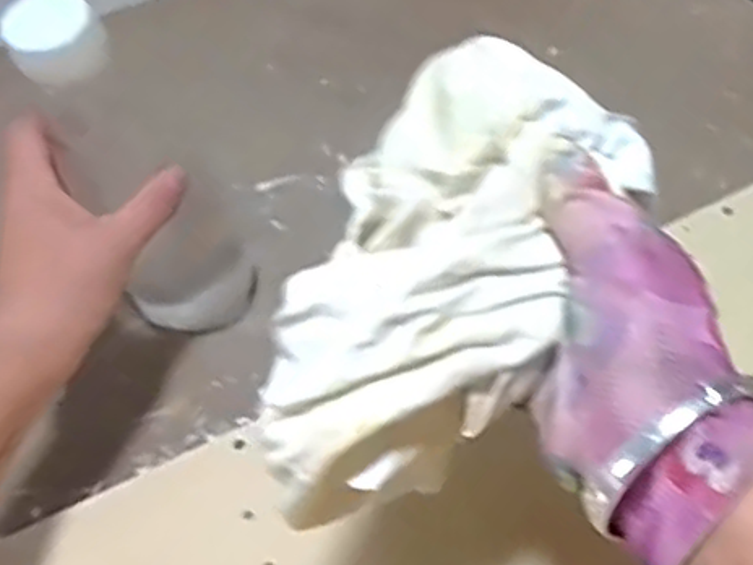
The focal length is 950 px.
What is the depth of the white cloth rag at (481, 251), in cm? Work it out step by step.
Edge pixels: (565, 75), (287, 523)
Actual size ≈ 17.3 cm
Apparent size = √((565 - 287)² + (523 - 75)²) = 527 px
Distance from the camera = focal length × actual size / apparent size = 950 × 17.3 / 527 = 31.2 cm
